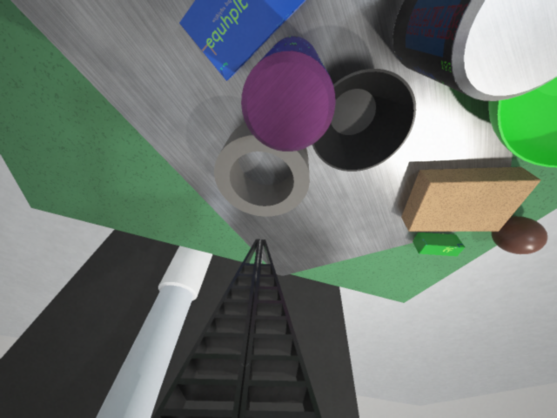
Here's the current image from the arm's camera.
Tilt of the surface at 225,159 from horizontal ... 0 degrees
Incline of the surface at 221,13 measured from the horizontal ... 0 degrees
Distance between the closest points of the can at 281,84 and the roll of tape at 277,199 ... 1.1 inches
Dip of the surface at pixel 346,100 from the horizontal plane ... 0 degrees
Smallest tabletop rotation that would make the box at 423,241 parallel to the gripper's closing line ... 1 degree
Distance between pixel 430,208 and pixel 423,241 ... 3.2 inches
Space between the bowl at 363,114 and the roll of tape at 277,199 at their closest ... 0.5 inches
